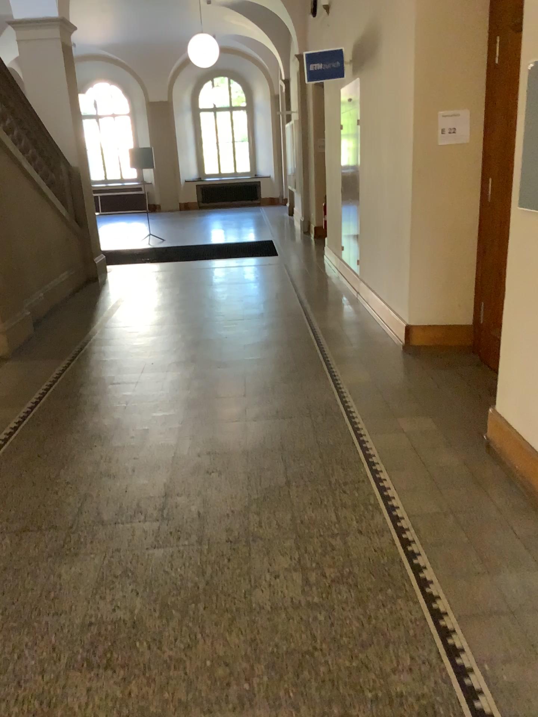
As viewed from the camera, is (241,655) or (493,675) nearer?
(493,675)

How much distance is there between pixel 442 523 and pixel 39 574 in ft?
5.49

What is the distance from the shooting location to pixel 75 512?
2785 mm

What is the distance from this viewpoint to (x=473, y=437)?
329cm

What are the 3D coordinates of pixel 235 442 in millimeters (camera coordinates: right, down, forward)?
(-185, 525, 3402)

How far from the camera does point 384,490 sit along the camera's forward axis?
2.83 meters

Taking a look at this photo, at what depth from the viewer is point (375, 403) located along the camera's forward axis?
381 cm

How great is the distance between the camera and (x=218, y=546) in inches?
98.1

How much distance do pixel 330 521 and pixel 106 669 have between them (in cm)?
110

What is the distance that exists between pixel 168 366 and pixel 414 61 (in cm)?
282

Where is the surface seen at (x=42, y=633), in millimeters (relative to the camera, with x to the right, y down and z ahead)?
(-788, 985, 2080)

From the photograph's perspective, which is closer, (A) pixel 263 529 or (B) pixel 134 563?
(B) pixel 134 563

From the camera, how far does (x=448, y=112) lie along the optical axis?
416cm

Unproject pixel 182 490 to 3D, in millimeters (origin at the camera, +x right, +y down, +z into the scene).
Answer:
(-422, 687, 2934)

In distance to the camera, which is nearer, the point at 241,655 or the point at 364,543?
the point at 241,655

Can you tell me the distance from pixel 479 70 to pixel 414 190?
0.88 m

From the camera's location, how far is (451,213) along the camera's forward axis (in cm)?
437

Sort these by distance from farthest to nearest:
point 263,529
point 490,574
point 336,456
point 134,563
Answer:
point 336,456 → point 263,529 → point 134,563 → point 490,574

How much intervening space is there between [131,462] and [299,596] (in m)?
1.39

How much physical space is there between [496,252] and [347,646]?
2.95 m

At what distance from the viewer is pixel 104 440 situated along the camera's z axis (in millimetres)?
3514

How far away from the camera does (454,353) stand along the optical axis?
4.57 metres

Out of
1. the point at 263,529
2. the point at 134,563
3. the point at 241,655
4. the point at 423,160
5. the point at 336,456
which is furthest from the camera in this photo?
the point at 423,160
